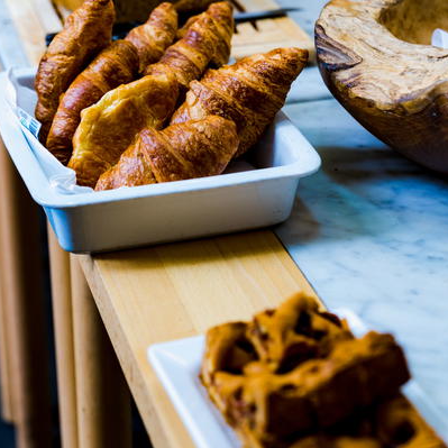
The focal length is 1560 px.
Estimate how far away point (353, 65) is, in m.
1.54
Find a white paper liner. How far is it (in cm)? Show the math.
Pixel: (44, 156)
Edge pixels: (8, 102), (253, 170)
Size in pixels = sqrt((253 - 8)^2 + (170 - 102)^2) = 254 px
Real size ≈ 24.9 cm
Distance from the camera = focal length * real size / size in pixels = 1560 * 24.9 / 254 = 152.9 cm
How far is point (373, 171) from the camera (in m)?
1.61
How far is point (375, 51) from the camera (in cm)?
154.3
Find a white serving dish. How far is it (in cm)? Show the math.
Pixel: (160, 199)
Edge pixels: (20, 174), (292, 199)
Size in pixels = sqrt((292 - 20)^2 + (199 - 174)^2) = 273 px
Real size ≈ 25.5 cm
Distance from the camera = focal length * real size / size in pixels = 1560 * 25.5 / 273 = 145.7 cm
